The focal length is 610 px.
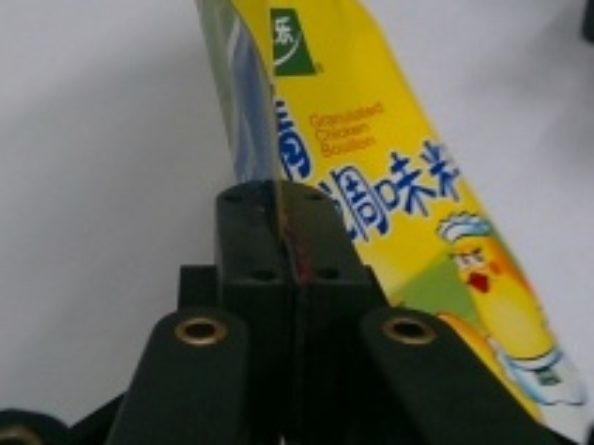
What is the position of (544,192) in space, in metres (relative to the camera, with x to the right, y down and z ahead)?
(0.090, -0.011, 0.241)

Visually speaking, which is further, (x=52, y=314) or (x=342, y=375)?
(x=52, y=314)

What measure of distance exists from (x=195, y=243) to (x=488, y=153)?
0.392 feet

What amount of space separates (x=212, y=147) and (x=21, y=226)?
2.78 inches

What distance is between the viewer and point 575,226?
237 mm

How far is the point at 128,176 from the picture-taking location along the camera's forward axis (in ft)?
0.66

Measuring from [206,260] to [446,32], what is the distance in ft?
0.50

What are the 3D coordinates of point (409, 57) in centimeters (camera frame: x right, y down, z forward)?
(4.5, -6.8, 25.8)

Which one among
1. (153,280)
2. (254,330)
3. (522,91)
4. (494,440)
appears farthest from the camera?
(522,91)

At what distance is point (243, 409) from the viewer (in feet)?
0.20

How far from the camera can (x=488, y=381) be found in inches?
2.67

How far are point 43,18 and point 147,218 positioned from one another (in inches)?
3.76

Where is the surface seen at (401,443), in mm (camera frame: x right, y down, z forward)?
(10, 22, 65)

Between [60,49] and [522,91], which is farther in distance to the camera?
[522,91]

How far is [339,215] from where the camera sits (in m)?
0.11

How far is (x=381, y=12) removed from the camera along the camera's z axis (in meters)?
0.27

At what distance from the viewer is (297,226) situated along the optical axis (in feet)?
0.33

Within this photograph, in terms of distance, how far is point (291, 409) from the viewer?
0.09m

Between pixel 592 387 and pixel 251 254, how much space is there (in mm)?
161

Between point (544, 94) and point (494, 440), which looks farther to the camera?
point (544, 94)

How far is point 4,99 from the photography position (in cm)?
20.2

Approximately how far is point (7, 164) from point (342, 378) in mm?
153

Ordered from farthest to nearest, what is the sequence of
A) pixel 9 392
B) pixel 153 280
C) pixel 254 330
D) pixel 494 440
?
pixel 153 280, pixel 9 392, pixel 254 330, pixel 494 440
